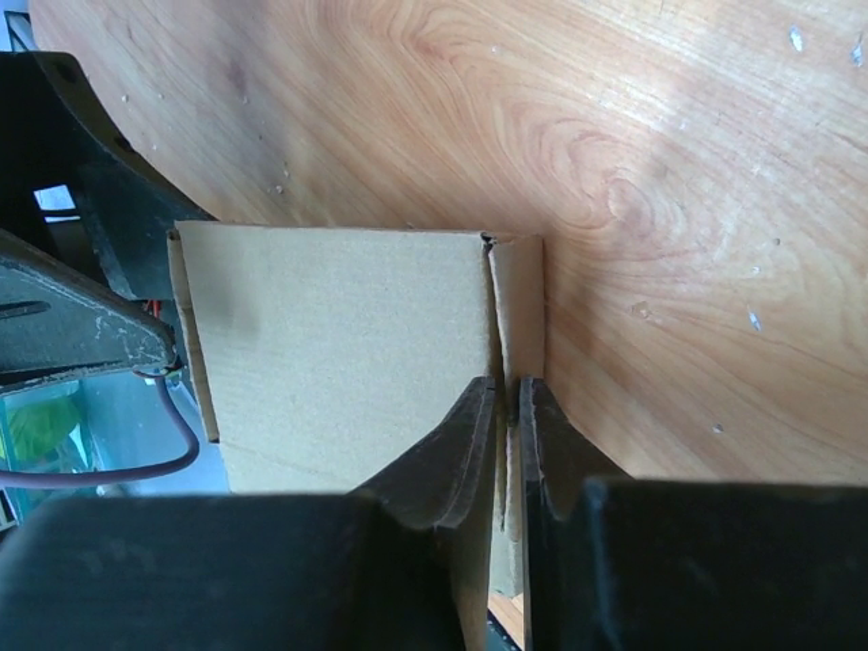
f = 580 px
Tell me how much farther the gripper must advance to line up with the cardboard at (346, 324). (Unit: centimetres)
2.5 centimetres.
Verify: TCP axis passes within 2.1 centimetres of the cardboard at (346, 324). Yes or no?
No.
